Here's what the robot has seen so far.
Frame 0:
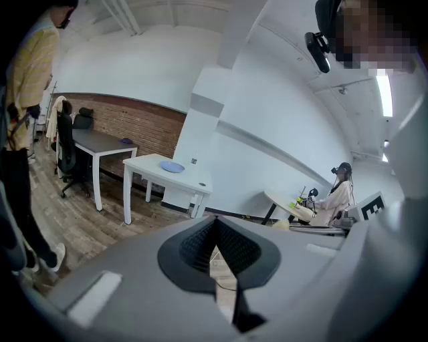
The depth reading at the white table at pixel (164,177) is 2.4 feet.
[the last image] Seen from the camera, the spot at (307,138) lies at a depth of 5.0 feet.
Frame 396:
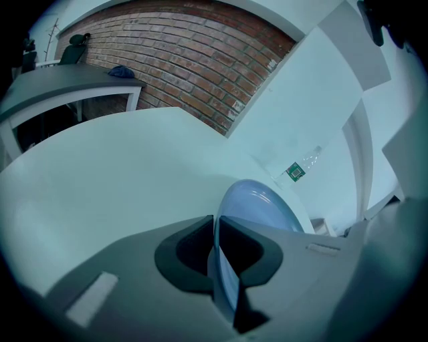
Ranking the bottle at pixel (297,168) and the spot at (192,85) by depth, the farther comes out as the spot at (192,85).
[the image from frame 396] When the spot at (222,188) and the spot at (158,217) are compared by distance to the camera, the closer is the spot at (158,217).
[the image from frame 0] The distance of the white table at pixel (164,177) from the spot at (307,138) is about 8.0 feet.
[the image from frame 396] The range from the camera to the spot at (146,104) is 1.8 feet.
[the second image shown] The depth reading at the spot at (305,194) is 1.6 feet.
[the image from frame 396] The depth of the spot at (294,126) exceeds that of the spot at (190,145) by 0.4 feet.
